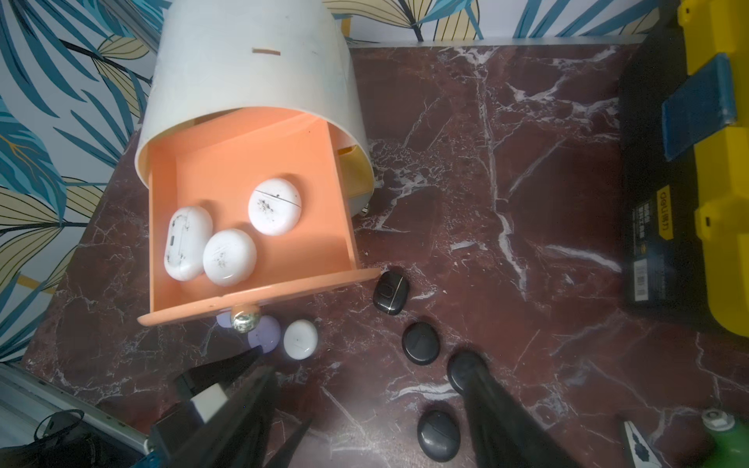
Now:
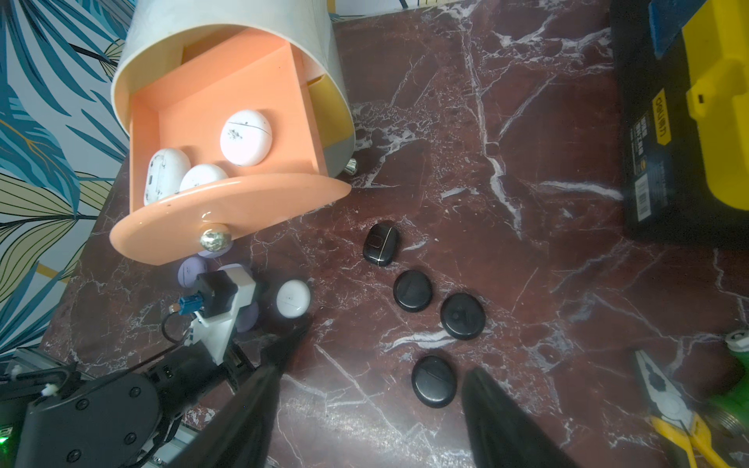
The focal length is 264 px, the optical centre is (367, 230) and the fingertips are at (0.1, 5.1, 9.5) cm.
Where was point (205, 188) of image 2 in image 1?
[247, 290]
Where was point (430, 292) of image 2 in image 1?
[438, 346]
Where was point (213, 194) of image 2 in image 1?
[256, 297]
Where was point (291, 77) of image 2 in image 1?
[327, 155]
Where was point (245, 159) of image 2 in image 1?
[274, 230]
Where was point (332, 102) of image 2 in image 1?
[359, 166]
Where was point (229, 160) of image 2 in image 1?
[257, 228]
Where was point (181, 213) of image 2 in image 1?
[221, 309]
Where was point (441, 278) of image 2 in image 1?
[448, 331]
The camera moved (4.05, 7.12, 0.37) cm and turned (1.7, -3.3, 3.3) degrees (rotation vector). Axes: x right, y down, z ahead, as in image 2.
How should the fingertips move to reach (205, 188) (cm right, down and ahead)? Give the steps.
Same point in image 1: (247, 290)
Lens distortion: small
Without the rotation = (247, 290) rotated by (-1.7, 3.3, -3.3) degrees = (268, 303)
Parallax in y = 303 − 188 = 115 px
Pixels from centre = 303 − 230 = 73 px
Depth = (focal length × move down − pixels from centre × move ahead) / parallax = (264 × 7.12 − 73 × 0.37) / 115 = (1879.68 − 27.01) / 115 = 1852.67 / 115 = 16.1 cm
Right of the camera ≈ -9.9 cm
Down from the camera ≈ -2.4 cm
From the fingertips = (right, down, depth) − fingertips = (-9.9, -2.4, 16.1) − (0.1, 5.1, 9.5) = (-10.0, -7.5, 6.6) cm
Is that point where the fingertips would close? no
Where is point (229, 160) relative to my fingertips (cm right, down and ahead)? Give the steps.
Same point in image 1: (257, 228)
Lens distortion: small
Without the rotation = (257, 228) rotated by (-1.7, 3.3, -3.3) degrees = (275, 242)
Parallax in y = 242 − 160 = 82 px
Pixels from centre = 242 − 230 = 12 px
Depth = (focal length × move down − pixels from centre × move ahead) / parallax = (264 × 7.12 − 12 × 0.37) / 82 = (1879.68 − 4.44) / 82 = 1875.24 / 82 = 22.9 cm
Right of the camera ≈ -12.0 cm
Down from the camera ≈ -5.7 cm
From the fingertips = (right, down, depth) − fingertips = (-12.0, -5.7, 22.9) − (0.1, 5.1, 9.5) = (-12.1, -10.8, 13.4) cm
Is that point where the fingertips would close? no
